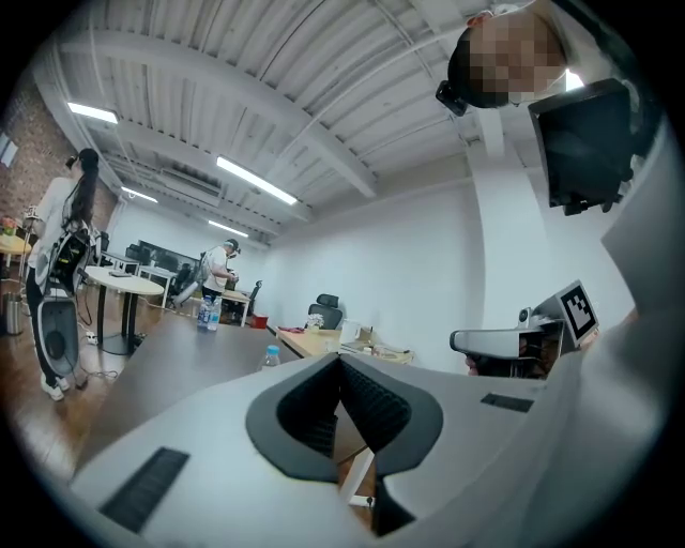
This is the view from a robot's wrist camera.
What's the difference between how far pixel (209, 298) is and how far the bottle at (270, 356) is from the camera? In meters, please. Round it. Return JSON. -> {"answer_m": 0.5}
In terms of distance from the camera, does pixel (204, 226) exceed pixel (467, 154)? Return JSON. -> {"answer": true}
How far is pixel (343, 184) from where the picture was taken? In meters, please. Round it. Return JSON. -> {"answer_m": 2.6}
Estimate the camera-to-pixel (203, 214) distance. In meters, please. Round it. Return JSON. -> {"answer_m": 3.7}
